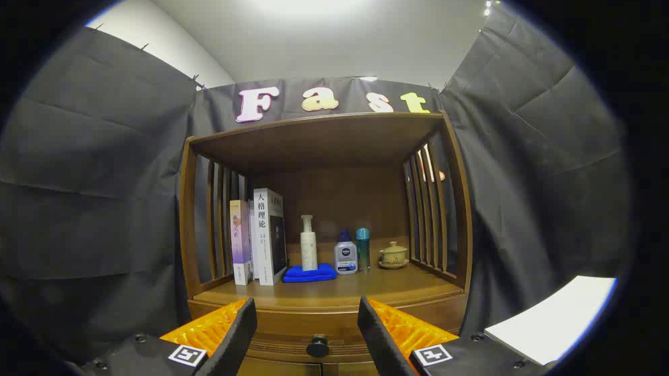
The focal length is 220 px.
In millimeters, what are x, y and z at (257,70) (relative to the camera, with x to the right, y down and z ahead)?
(-931, -1795, 2348)

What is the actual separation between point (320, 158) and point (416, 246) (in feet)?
1.39

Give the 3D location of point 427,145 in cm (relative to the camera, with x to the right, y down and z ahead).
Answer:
(24.1, -13.0, 52.7)

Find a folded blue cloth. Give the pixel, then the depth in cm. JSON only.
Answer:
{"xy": [317, 275], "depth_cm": 50.8}

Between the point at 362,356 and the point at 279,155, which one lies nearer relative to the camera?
the point at 362,356

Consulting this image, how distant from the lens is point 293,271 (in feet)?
1.67

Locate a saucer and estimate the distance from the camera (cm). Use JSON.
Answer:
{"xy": [393, 266], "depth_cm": 57.0}

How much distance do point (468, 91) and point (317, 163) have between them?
4.876 feet

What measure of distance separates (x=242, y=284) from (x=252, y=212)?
0.21 meters

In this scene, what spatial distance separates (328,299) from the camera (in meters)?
0.36

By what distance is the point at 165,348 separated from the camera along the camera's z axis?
0.04 metres

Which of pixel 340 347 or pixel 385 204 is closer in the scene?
pixel 340 347

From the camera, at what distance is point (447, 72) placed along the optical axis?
2130 mm

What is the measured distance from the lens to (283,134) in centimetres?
45.6

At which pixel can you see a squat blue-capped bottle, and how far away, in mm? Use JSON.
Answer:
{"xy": [346, 254], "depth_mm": 571}

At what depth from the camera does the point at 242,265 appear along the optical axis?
46.1 centimetres

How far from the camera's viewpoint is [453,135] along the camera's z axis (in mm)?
394

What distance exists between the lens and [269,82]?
1.45m

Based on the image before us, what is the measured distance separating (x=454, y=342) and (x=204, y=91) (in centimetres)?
184.5

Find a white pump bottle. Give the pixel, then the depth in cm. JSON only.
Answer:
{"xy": [308, 242], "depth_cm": 58.1}
